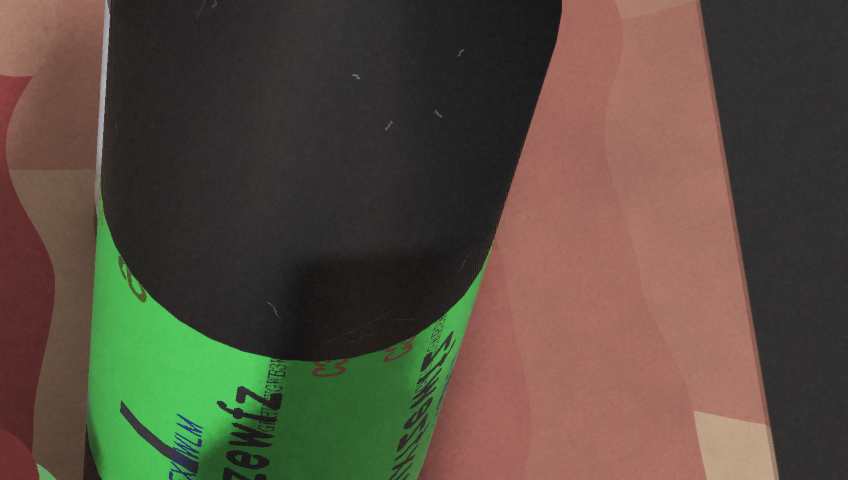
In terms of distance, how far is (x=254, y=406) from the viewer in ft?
1.88

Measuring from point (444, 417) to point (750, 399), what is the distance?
0.09m

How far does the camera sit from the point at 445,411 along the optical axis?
2.383 ft

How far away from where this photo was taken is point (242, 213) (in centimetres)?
50.6

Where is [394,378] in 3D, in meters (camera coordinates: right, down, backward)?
(-0.006, 0.030, -0.574)

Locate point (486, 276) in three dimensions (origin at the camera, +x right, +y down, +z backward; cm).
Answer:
(1.8, 1.0, -75.0)

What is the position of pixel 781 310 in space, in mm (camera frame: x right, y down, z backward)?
(202, 40, -1479)

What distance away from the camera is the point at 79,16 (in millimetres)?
776

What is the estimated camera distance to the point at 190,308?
54.7cm

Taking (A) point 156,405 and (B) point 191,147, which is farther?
(A) point 156,405

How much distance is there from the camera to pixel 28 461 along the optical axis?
58.8cm

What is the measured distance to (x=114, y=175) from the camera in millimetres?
541

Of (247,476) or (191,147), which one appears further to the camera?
(247,476)

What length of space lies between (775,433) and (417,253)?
941mm

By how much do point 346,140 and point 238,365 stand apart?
91 millimetres

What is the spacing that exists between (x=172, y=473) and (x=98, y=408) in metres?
0.03

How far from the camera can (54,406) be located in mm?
711

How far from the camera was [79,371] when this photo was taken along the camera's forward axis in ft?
2.35

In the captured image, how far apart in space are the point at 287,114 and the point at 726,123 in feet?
3.54

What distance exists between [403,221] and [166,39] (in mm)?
60
